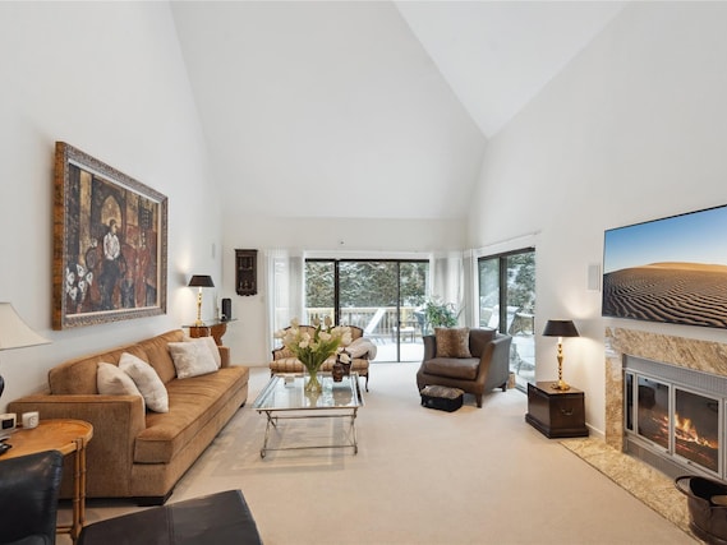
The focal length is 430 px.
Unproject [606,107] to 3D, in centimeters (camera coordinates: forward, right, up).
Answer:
(367, 213, 144)

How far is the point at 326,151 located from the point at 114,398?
4719 mm

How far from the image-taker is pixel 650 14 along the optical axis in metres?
3.12

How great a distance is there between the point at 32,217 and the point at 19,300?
1.79 ft

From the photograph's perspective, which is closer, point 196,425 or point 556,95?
point 196,425

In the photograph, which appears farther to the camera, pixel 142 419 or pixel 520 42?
pixel 520 42

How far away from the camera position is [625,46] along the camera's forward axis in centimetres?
341

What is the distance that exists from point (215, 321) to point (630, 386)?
5.42m

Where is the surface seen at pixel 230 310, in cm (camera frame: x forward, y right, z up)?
(691, -212, -61)

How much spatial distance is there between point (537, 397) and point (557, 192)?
2140 mm

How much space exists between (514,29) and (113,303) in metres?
4.53

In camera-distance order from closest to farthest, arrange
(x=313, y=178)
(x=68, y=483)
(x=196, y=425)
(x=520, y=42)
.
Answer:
(x=68, y=483) < (x=196, y=425) < (x=520, y=42) < (x=313, y=178)

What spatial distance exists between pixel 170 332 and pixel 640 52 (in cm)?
508

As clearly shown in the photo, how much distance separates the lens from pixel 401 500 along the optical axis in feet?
9.01

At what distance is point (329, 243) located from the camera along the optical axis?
7447mm

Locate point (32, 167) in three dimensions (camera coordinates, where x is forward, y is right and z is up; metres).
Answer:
(2.87, -2.16, 0.69)

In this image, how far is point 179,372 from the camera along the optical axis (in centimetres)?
430

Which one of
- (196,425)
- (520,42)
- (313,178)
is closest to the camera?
(196,425)

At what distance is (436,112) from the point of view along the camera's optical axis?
19.9 feet

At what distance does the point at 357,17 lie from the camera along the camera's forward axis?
5.13 meters

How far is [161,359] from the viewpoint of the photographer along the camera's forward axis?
4128 mm

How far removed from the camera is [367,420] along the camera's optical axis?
14.3 feet

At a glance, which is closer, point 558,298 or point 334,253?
point 558,298
